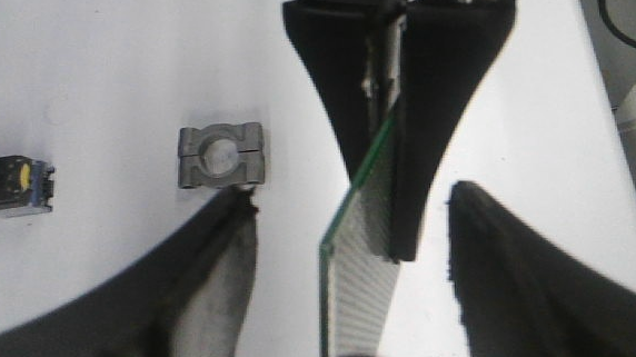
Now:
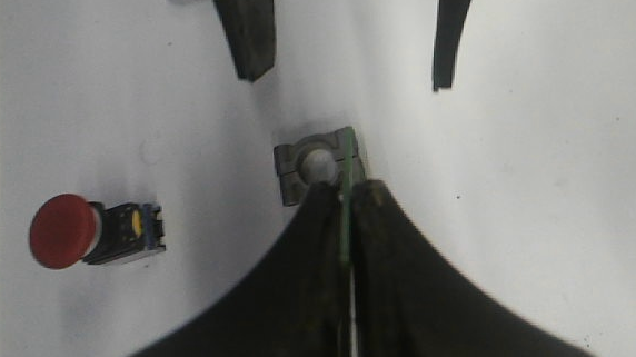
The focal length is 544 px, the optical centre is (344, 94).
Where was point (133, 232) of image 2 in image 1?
[19, 185]
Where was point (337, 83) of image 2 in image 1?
[254, 79]
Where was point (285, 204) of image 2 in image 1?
[180, 185]
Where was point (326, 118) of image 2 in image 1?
[236, 111]
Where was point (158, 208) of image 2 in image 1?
[52, 169]
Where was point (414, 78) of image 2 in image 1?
hidden
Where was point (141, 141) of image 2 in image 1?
[48, 101]
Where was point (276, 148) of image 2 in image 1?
[182, 130]
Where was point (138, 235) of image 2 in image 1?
[24, 188]
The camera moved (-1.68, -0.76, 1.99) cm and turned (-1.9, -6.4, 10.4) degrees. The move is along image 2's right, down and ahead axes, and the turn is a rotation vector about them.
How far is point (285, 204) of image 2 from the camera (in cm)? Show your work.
Same point in image 1: (180, 185)
Lens distortion: small
Without the rotation = (180, 185) rotated by (1.9, 6.4, -10.4) degrees = (262, 186)
Disparity in x = 262 - 285 = -23 px
Pixels from centre = 262 - 344 = -82 px
Depth = (focal length × move right - pixels from centre × move ahead) / disparity = (544 × (-1.68) - (-82) × 1.99) / (-23) = (-913.92 - (-163.18)) / (-23) = -750.74 / (-23) = 32.6 cm
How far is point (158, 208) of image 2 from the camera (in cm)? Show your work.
Same point in image 1: (52, 169)
Lens distortion: small
Without the rotation = (52, 169) rotated by (1.9, 6.4, -10.4) degrees = (143, 191)
Disparity in y = 191 - 208 = -17 px
Pixels from centre = 191 - 94 = 97 px
Depth = (focal length × move down - pixels from centre × move ahead) / disparity = (544 × (-0.76) - 97 × 1.99) / (-17) = (-413.44 - 193.03) / (-17) = -606.47 / (-17) = 35.7 cm
